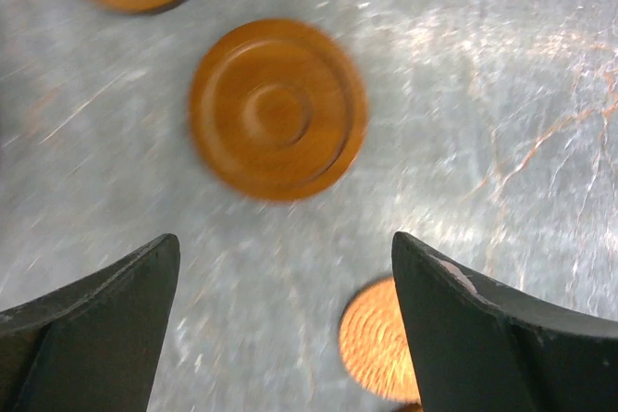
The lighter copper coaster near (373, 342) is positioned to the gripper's right.
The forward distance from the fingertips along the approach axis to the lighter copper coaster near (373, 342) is 1.4 cm.
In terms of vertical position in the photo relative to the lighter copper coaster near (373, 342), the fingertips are further up.
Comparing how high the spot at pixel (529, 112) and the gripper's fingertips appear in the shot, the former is higher.
